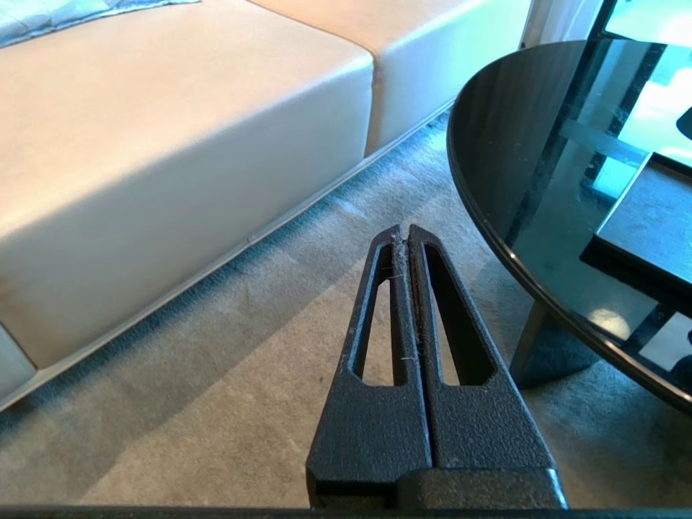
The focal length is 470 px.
Now find how far the surface at (161, 190) is from the surface at (246, 456). Answer: 18.0 inches
Out of the surface at (147, 185) and the surface at (568, 367), which one is the farther away? Answer: The surface at (568, 367)
How far from the surface at (568, 367) is the surface at (147, 185)? Answer: 32.0 inches
Estimate how far from the lens the surface at (539, 55) is. Answer: 36.2 inches
Give an estimate of the distance between the surface at (250, 181) and the surface at (539, 55). Answer: 24.2 inches
Which of these is closer to the viewer: the surface at (250, 181) or the surface at (161, 190)? Answer: The surface at (161, 190)
which is deeper the surface at (496, 50) or the surface at (246, 456) Answer: The surface at (496, 50)
